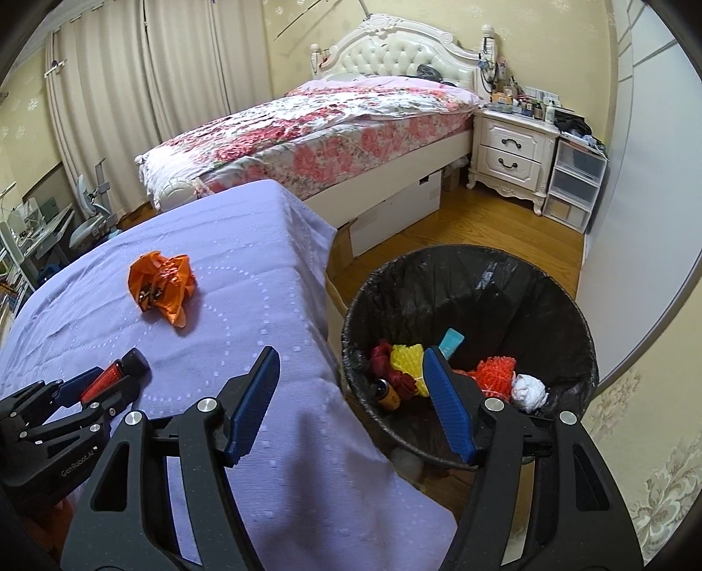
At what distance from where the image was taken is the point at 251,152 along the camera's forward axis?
601mm

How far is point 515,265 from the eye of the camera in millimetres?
297

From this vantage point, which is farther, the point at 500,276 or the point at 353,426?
the point at 500,276

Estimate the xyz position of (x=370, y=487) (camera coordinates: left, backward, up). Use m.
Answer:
(-0.010, -0.118, -0.112)

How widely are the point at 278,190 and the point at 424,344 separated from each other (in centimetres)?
27.5

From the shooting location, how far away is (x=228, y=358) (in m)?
0.15

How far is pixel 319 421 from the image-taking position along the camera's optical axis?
124 mm

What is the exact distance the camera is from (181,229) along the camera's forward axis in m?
0.29

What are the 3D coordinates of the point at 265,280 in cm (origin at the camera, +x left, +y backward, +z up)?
(6.7, -20.2, 0.3)

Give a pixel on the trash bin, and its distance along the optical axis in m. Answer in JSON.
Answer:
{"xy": [549, 281], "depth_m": 0.266}

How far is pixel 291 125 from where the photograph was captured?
2.252 feet

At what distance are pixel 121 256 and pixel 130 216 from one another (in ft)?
8.93

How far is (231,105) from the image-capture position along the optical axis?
224.1cm

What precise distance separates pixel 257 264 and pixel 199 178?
0.48 m

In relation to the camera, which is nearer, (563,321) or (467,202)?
(563,321)

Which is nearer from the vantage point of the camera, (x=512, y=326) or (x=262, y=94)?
(x=512, y=326)

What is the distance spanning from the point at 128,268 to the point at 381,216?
102.2 centimetres

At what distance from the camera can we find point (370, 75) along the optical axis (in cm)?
173.2
